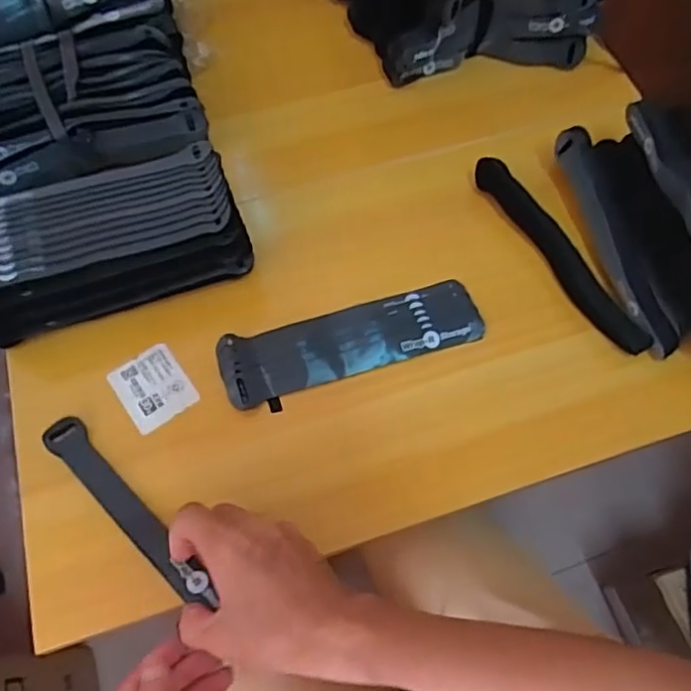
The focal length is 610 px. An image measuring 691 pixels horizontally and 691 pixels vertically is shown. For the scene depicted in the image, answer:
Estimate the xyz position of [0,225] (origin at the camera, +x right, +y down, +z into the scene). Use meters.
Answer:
(-0.245, -0.085, 0.433)

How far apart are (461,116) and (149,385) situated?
0.367 metres

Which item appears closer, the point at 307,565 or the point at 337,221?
the point at 307,565

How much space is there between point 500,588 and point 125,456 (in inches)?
11.48

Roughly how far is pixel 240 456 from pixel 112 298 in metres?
0.155

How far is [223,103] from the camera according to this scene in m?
0.573

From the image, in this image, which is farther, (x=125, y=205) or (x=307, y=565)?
(x=125, y=205)

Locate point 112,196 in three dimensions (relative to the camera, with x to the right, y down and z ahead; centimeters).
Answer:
(-17.1, -11.0, 44.8)

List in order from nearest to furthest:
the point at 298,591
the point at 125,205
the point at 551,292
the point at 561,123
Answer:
the point at 298,591, the point at 125,205, the point at 551,292, the point at 561,123

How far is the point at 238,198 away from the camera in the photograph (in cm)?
54.9

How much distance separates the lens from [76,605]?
1.323 feet

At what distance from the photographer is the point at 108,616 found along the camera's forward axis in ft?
1.335

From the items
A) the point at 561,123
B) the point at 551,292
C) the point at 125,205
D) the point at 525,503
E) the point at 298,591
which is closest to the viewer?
the point at 298,591

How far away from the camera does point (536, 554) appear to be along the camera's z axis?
2.827 ft

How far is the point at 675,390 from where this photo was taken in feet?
1.520

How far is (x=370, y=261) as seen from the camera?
56.1 cm

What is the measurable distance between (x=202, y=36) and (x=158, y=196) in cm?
26.2

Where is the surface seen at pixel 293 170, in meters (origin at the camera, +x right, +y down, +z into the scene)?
(-0.048, -0.162, 0.565)

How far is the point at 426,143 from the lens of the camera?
22.13 inches

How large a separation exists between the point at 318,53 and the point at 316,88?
0.138ft

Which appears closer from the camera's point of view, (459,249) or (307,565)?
(307,565)

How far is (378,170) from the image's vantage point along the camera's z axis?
0.565 meters

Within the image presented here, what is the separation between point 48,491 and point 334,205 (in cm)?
33.3
